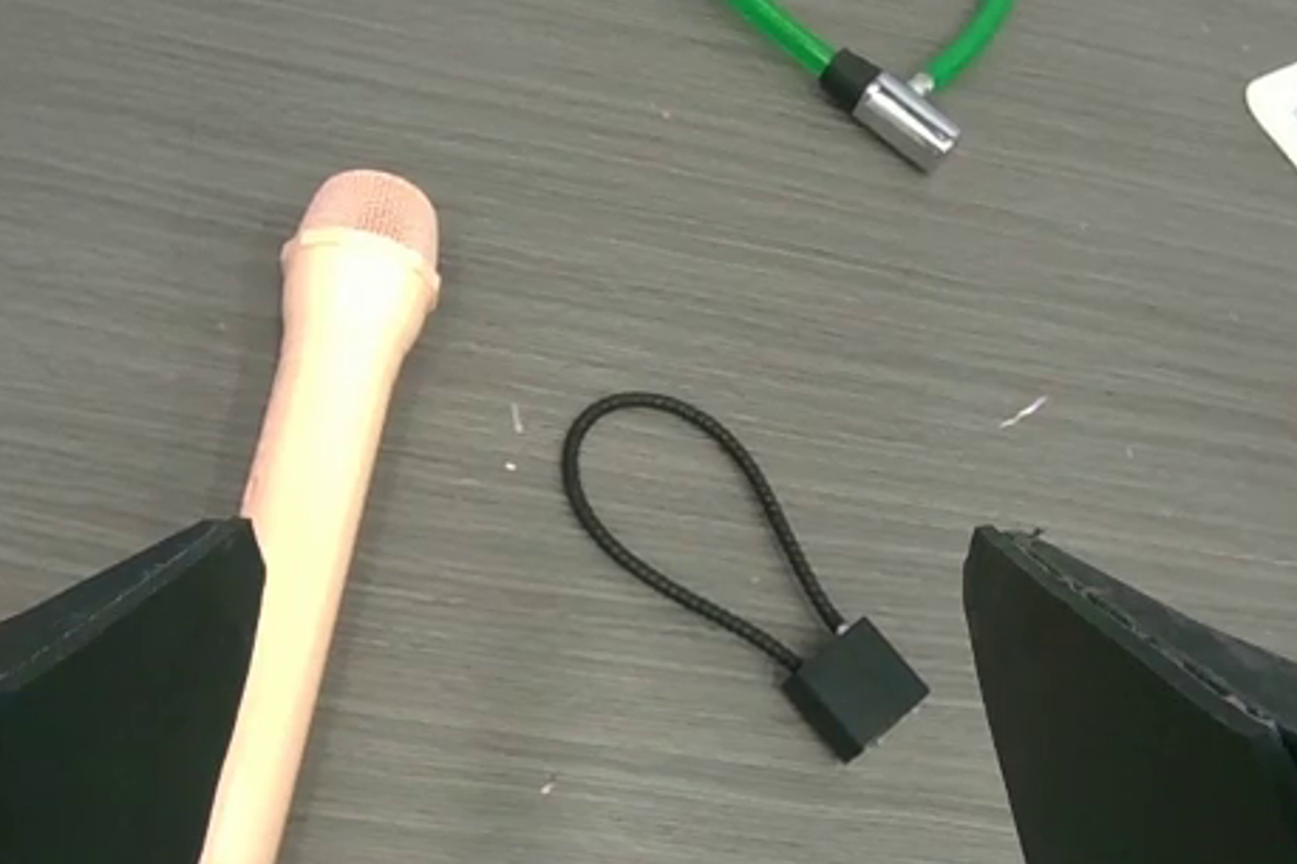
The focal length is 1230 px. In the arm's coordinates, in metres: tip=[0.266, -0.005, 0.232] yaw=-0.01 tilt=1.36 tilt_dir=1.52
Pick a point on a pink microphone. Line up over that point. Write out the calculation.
Pink microphone: pixel (321, 539)
Where the gripper would land: (459, 827)
Error right in the image ≈ -0.045 m
Error up in the image ≈ 0.072 m
Image right, in the arm's axes = (cos(yaw), sin(yaw)) = (cos(-0.01), sin(-0.01)) = (1.000, -0.010)
Image up, in the arm's axes = (-sin(yaw), cos(yaw)) = (0.010, 1.000)
Move = error right × image right + error up × image up = -0.045 × (1.000, -0.010) + 0.072 × (0.010, 1.000) = (-0.044, 0.072) m
New position = tip + move = (0.266, -0.005) + (-0.044, 0.072) = (0.222, 0.067) m
Distance to move = √((-0.044)² + 0.072²) = 0.084 m
Lined up before moving (within 0.02 m)? 0.084 ≥ 0.02, so no
